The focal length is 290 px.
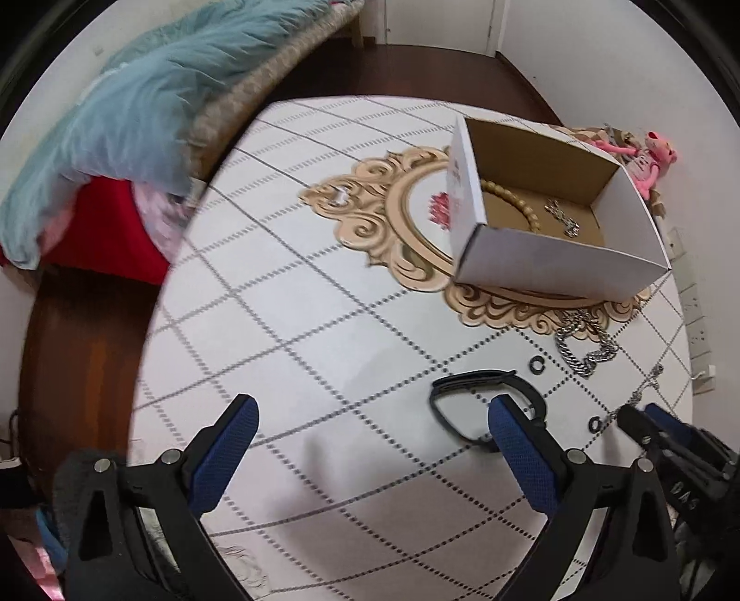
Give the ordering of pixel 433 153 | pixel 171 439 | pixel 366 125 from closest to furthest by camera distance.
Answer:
1. pixel 171 439
2. pixel 433 153
3. pixel 366 125

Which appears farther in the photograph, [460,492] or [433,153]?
[433,153]

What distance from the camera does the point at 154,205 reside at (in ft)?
0.997

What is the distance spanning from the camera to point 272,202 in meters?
0.235

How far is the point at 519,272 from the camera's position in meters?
0.172

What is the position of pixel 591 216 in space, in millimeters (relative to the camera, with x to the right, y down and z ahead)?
(234, -104, 223)

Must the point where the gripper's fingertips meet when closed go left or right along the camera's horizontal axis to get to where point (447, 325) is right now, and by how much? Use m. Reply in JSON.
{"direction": "right", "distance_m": 0.052}

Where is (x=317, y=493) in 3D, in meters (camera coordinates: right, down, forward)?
(-0.034, 0.114, 0.152)

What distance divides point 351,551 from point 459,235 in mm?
222

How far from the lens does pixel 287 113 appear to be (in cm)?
30.0

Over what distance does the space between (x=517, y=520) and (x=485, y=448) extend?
0.064 m

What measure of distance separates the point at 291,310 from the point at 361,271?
5.9 cm

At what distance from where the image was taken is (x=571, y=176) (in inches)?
7.91

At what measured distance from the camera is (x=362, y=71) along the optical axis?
46.99 inches

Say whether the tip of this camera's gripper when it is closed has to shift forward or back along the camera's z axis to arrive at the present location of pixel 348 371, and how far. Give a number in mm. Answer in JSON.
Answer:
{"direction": "forward", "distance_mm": 50}

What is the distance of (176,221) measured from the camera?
337 mm

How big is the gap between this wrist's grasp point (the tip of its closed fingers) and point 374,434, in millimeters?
53

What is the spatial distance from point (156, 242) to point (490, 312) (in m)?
0.487

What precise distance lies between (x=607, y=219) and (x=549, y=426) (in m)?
0.211

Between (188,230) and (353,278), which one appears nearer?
(353,278)

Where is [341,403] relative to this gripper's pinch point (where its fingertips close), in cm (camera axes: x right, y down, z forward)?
(-1.9, 2.2, 4.3)

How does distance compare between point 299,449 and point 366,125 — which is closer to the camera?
point 299,449

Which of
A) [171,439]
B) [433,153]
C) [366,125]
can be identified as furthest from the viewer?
[366,125]

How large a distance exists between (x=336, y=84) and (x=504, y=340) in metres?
1.574

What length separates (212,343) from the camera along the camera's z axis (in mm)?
189

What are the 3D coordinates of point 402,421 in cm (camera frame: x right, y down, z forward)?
(1.9, 6.7, 16.8)

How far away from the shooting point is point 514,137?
0.183 metres
